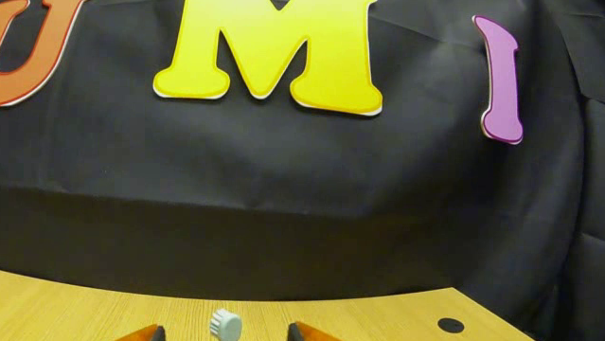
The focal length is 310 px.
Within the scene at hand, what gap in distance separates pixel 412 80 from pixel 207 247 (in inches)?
17.10

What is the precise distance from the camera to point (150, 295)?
0.359m

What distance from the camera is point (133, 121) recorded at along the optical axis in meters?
0.358

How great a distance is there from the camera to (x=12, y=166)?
0.292m

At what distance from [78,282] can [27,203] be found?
0.519ft

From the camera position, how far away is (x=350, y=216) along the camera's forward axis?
1.451 feet

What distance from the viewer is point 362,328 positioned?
14.00 inches

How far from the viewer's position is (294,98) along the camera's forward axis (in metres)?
0.420

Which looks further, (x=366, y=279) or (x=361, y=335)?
(x=366, y=279)

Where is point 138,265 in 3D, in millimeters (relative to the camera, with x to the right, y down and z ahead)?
(-223, 148, 354)

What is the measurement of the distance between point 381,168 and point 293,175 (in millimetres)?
139

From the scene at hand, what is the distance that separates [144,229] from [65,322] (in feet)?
0.587

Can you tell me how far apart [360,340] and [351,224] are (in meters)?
0.190

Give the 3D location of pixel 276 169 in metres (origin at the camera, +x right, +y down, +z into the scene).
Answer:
(-0.034, -0.002, 0.410)

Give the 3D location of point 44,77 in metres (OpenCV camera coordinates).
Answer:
(-0.368, -0.182, 0.315)

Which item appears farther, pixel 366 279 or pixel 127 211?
pixel 366 279

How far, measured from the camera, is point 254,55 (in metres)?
0.405

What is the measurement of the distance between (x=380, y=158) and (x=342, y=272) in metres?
0.206

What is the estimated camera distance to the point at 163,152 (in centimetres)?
36.8

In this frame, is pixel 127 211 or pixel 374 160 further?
pixel 374 160

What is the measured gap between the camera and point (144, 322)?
28.5 cm
